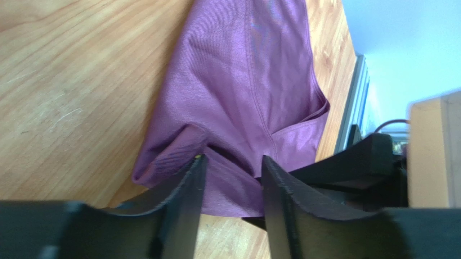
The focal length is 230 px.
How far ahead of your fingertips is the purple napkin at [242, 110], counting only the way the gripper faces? Close to 0.062 m.
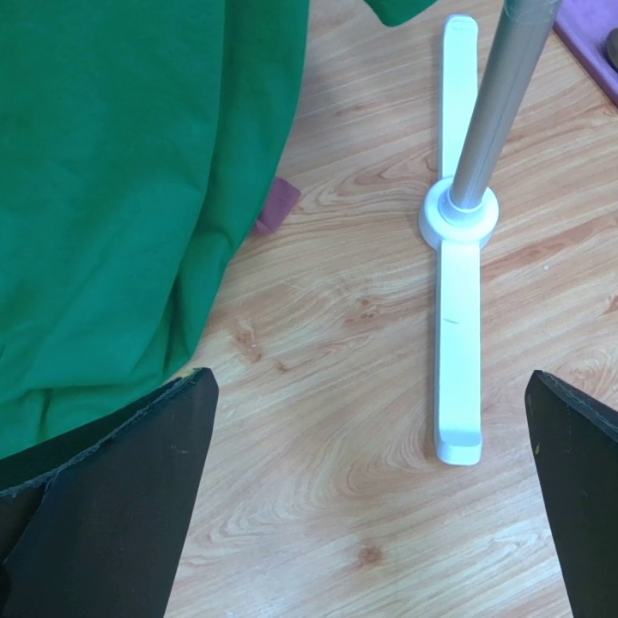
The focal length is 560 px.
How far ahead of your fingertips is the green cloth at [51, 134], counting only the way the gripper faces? Close to 0.163 m.
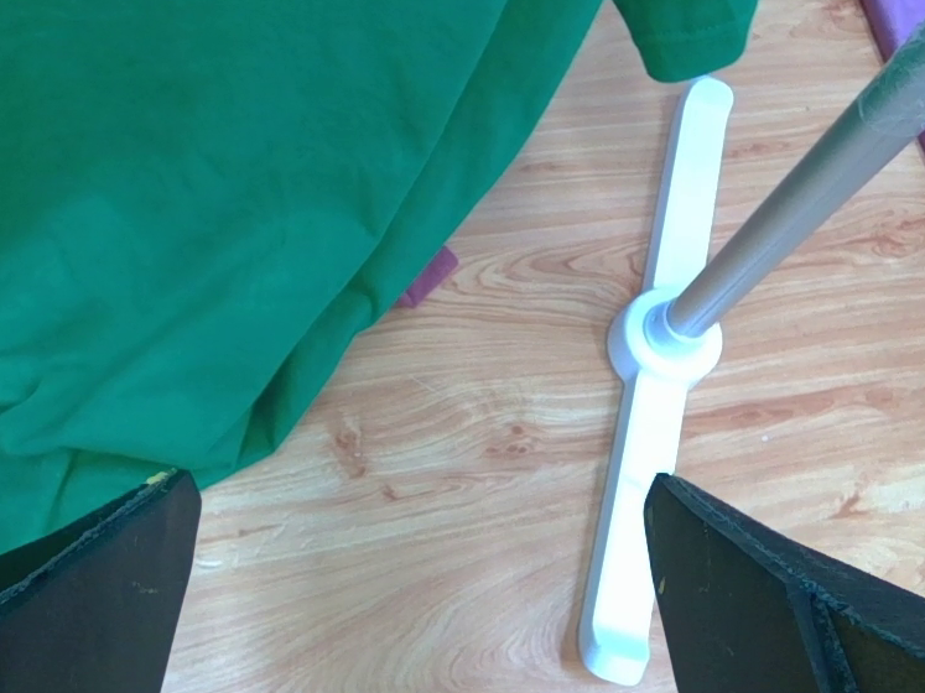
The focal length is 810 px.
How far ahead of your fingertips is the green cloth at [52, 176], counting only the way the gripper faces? Close to 0.176 m.
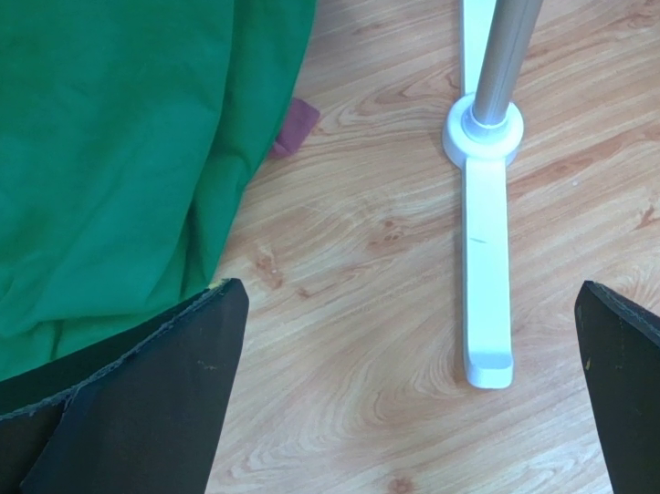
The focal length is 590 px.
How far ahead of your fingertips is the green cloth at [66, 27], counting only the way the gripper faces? Close to 0.165 m.
